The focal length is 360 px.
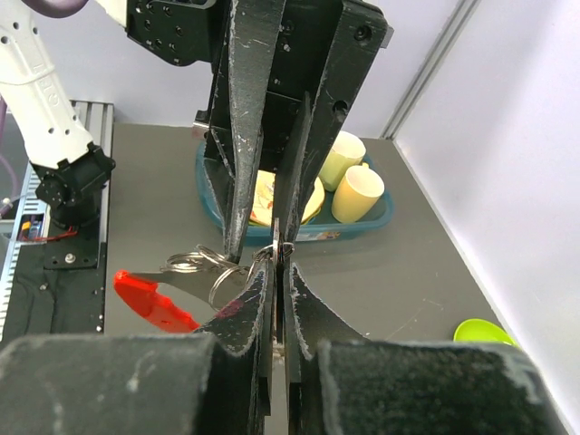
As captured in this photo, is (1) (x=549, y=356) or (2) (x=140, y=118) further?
(2) (x=140, y=118)

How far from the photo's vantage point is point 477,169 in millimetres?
780

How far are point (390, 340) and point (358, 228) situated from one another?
199 mm

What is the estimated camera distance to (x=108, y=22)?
64.0 centimetres

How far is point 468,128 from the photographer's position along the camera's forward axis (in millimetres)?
800

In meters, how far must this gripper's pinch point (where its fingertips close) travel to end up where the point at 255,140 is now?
0.055

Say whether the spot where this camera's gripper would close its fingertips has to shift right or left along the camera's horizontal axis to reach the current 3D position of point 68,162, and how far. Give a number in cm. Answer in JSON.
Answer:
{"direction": "left", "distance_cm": 28.5}

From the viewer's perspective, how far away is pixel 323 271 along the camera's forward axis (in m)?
0.654

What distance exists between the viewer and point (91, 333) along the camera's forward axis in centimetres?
47.8

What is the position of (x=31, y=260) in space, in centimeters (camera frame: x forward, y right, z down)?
(51.2, -37.7, 5.8)

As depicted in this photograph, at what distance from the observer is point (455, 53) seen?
0.826 meters

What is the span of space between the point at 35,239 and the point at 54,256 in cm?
4.5

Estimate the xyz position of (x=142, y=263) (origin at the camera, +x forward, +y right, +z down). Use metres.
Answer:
(0.563, -0.234, 0.068)

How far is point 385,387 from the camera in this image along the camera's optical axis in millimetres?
31

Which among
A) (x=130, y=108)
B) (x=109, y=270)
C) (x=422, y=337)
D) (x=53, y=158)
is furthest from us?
(x=130, y=108)

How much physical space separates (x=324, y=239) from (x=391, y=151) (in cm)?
40.5

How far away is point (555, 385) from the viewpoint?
637mm

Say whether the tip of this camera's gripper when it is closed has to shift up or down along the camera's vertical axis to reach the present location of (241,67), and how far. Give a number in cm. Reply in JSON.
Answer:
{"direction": "up", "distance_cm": 8.4}

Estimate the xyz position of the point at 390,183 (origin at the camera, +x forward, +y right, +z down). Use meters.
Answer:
(0.879, 0.248, -0.091)

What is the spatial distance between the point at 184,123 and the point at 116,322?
51.3 centimetres

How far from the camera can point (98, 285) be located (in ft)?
1.705

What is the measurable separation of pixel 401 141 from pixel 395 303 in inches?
20.82

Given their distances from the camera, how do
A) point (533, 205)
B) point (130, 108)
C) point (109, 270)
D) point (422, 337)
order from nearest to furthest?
1. point (109, 270)
2. point (422, 337)
3. point (533, 205)
4. point (130, 108)

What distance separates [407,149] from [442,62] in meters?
0.231

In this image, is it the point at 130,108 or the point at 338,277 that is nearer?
the point at 338,277

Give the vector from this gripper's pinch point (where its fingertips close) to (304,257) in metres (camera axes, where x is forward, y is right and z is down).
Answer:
(0.512, 0.030, 0.049)
